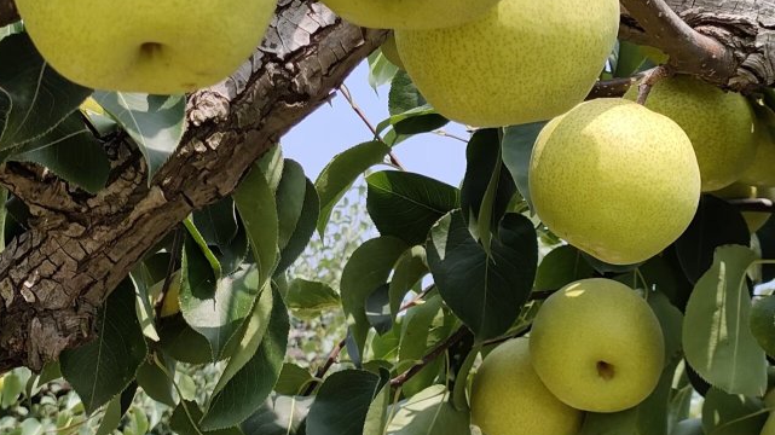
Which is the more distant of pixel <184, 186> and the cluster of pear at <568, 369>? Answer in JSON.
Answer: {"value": "cluster of pear at <568, 369>"}
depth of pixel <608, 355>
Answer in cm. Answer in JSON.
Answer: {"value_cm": 90.4}
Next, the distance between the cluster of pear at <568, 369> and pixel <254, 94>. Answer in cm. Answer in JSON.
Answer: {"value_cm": 30.4}
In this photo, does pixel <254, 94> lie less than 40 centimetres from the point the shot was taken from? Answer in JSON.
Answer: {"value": false}
